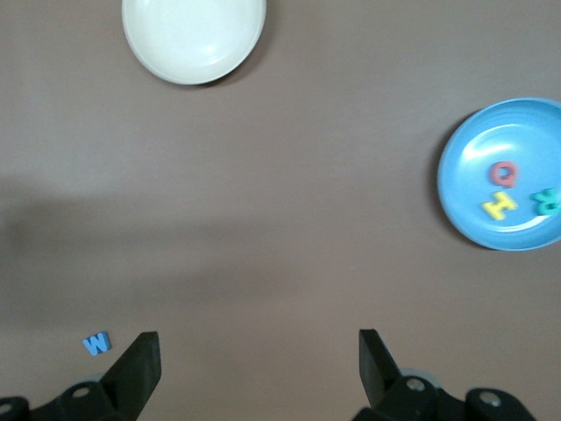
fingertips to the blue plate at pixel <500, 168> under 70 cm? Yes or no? yes
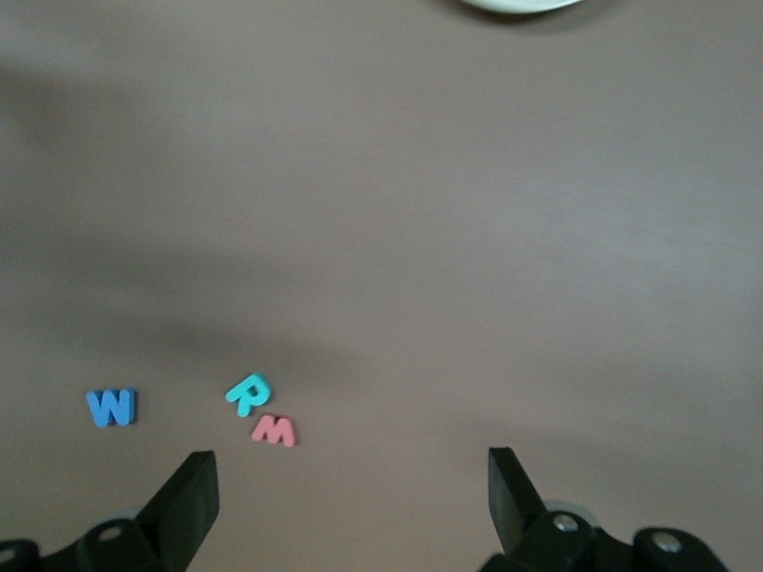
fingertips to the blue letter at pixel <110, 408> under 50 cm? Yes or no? yes
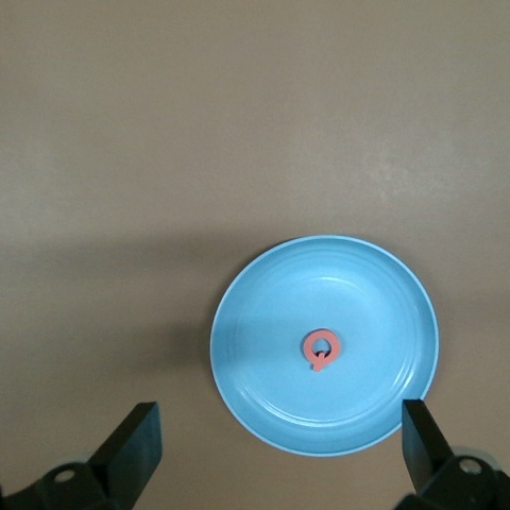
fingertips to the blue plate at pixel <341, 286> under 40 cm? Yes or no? yes
